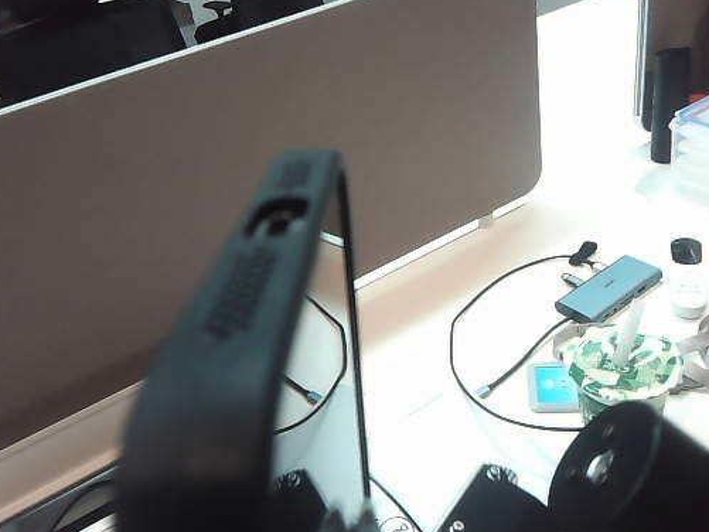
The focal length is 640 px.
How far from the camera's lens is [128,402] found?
70.4 cm

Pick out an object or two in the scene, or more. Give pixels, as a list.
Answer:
- computer monitor [241,364]

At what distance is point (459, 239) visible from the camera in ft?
2.97

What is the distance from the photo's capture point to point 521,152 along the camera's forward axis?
88.3 centimetres

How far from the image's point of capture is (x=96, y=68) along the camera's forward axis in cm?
196.3

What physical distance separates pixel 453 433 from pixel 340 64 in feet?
1.33

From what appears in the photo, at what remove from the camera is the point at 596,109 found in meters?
1.18

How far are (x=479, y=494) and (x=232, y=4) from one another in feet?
11.30

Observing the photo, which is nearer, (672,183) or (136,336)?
(136,336)

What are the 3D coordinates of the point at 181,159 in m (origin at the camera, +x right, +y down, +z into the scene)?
(-0.173, -0.108, 0.661)

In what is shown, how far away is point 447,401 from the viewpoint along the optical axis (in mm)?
641

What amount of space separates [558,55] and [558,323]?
3.099 feet

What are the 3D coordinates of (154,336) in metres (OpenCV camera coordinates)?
(-0.221, 0.078, 0.727)

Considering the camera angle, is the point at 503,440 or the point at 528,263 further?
the point at 528,263

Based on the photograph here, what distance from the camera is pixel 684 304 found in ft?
2.20

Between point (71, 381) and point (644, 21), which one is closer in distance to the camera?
point (71, 381)

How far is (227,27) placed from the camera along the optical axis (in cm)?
345.2

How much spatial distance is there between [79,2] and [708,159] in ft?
5.63
